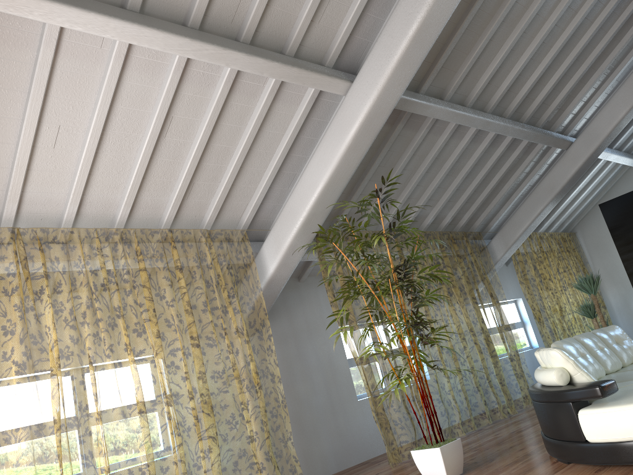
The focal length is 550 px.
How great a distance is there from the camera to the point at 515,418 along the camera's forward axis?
675cm

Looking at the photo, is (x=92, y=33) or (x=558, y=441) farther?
(x=558, y=441)

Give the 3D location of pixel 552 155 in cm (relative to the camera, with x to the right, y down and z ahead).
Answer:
(343, -119, 796)

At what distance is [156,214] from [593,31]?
527 cm

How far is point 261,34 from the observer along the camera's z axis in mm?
4137

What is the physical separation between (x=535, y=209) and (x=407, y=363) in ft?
13.5

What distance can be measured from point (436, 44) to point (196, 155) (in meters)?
2.49

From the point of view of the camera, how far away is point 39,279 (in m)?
10.9

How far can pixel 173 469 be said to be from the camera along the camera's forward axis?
9118mm

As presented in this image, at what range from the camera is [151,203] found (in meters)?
4.75

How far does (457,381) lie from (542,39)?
629 centimetres

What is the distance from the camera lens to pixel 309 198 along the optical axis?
4967 millimetres

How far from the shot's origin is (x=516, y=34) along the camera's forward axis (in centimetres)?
561

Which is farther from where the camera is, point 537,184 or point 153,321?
point 153,321

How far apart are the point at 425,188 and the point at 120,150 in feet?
13.0

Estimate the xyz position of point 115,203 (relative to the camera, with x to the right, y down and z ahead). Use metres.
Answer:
(-1.67, -0.28, 4.55)

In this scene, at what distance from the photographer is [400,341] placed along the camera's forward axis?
466cm

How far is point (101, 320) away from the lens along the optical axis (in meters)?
10.6

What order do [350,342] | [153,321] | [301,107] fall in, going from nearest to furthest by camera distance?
1. [301,107]
2. [350,342]
3. [153,321]

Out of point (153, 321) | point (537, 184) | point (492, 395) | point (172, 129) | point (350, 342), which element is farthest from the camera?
point (153, 321)

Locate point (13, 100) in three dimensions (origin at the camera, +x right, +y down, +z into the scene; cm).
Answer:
(-195, -88, 353)

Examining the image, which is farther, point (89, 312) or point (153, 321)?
point (153, 321)

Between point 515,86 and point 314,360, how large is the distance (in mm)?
3981
